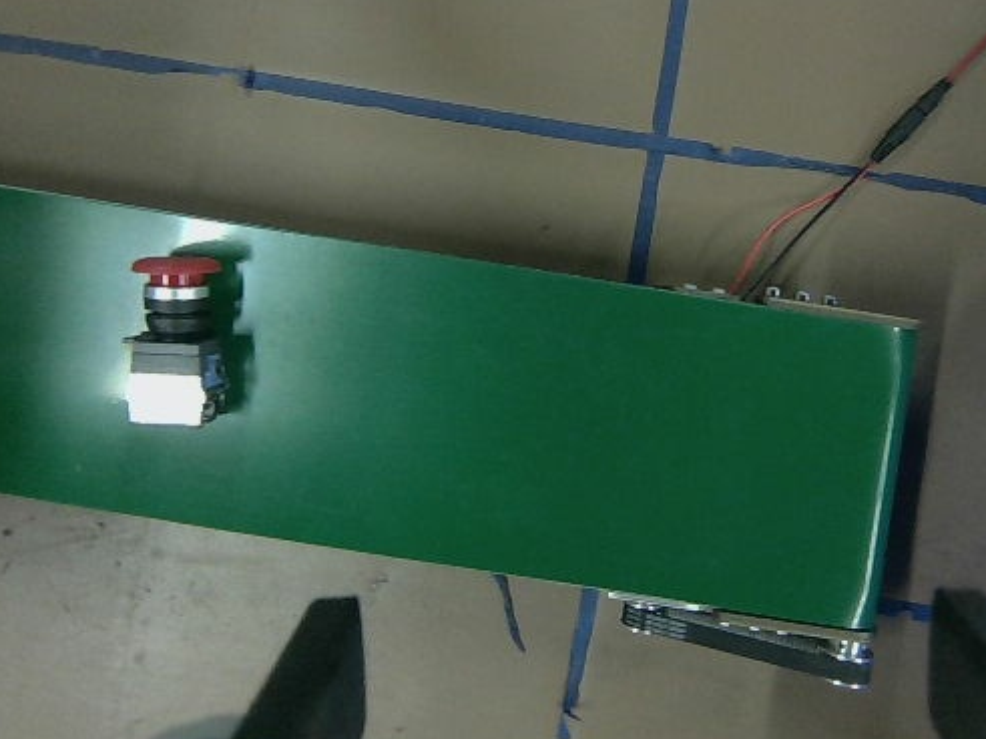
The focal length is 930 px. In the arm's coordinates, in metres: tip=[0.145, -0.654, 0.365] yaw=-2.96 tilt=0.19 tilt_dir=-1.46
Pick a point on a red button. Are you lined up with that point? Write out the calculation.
Red button: at (169, 270)
Where the gripper would land: (593, 444)
Gap right in the image ≈ -0.198 m
Gap up in the image ≈ 0.087 m
Image right, in the arm's axes = (cos(yaw), sin(yaw)) = (cos(-2.96), sin(-2.96)) = (-0.984, -0.181)
Image up, in the arm's axes = (-sin(yaw), cos(yaw)) = (0.181, -0.984)
Move = gap right · image right + gap up · image up = -0.198 · (-0.984, -0.181) + 0.087 · (0.181, -0.984) = (0.211, -0.050) m
Goal = tip + move = (0.145, -0.654) + (0.211, -0.050) = (0.356, -0.704) m
Length of the move = √(0.211² + (-0.050)²) = 0.217 m
Lined up (within 0.02 m)? 0.217 ≥ 0.02, so no
